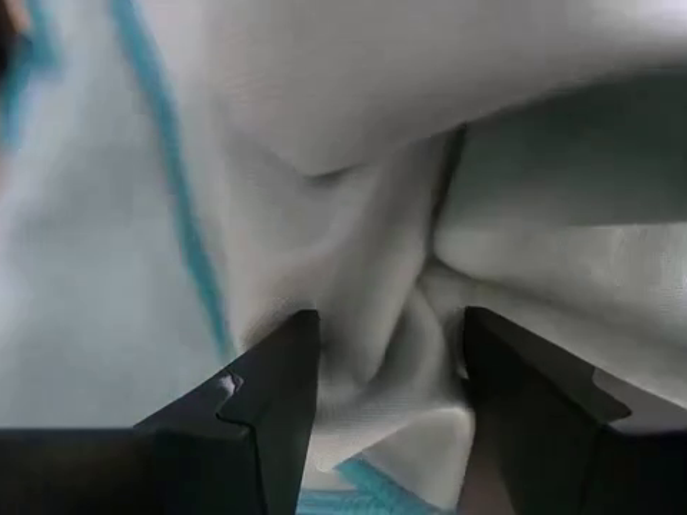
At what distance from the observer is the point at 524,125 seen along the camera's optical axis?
91 millimetres

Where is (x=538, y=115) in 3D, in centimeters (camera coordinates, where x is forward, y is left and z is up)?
(8.9, -3.8, 2.8)

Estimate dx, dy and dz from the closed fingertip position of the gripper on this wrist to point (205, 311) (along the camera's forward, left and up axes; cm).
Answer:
(1.0, 4.9, 0.5)

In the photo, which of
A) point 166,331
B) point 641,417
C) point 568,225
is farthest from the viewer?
point 166,331

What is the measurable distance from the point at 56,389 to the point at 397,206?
0.278 ft

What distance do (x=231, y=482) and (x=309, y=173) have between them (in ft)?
0.215

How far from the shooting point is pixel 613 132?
84 mm

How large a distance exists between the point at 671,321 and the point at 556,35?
5.5cm

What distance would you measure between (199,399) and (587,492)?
5.4cm

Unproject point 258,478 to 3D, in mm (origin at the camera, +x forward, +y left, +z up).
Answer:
(61, 11, -29)

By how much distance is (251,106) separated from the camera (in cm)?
10.0

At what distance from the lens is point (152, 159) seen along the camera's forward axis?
0.123m

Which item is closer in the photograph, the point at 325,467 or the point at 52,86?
the point at 325,467

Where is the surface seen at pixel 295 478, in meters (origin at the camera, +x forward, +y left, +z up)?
(0.081, 0.008, -0.039)

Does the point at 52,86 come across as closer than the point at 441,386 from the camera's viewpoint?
No

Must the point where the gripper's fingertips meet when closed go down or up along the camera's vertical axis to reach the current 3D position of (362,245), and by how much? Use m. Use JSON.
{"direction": "up", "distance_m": 0.021}

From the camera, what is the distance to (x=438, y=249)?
10.3cm

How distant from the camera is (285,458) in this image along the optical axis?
74mm

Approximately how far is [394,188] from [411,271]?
0.018m

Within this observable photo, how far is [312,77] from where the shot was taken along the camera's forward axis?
9.2cm

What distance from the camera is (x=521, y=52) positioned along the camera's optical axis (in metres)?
0.075

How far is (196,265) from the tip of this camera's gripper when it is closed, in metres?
0.055

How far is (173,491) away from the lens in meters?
0.038

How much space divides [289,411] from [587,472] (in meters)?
0.044

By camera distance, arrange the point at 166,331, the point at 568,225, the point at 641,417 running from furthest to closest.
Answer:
the point at 166,331
the point at 568,225
the point at 641,417

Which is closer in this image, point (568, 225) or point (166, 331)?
point (568, 225)

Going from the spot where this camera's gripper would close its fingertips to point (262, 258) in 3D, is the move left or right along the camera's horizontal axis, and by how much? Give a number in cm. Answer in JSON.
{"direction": "left", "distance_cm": 3.2}
